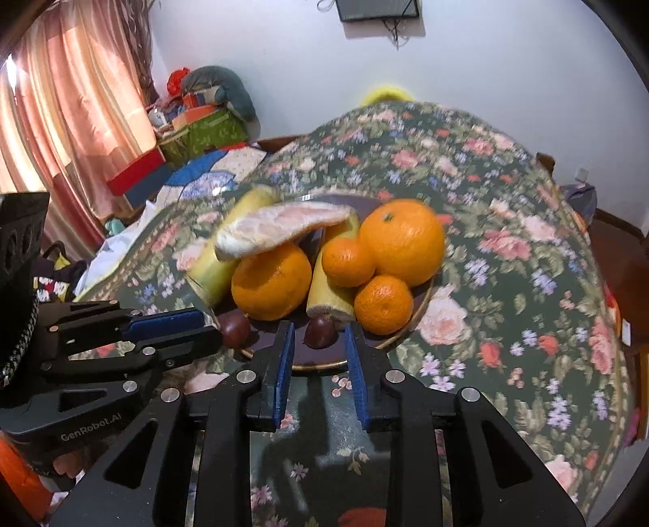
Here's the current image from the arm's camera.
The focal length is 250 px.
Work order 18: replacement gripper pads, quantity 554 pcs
The dark round plate at (x=321, y=357) is how far from the camera?
Answer:
About 155 mm.
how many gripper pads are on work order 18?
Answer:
554 pcs
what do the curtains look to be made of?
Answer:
They look like a shiny, satin-like fabric.
Which is the closer of the two, point (x=351, y=430) or point (x=374, y=95)?
Answer:
Point (x=351, y=430).
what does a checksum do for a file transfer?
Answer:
It lets you check whether the data got corrupted or changed along the way.
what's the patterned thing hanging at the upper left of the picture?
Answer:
It's a striped curtain in pink and reddish tones.
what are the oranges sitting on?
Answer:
a dark round plate
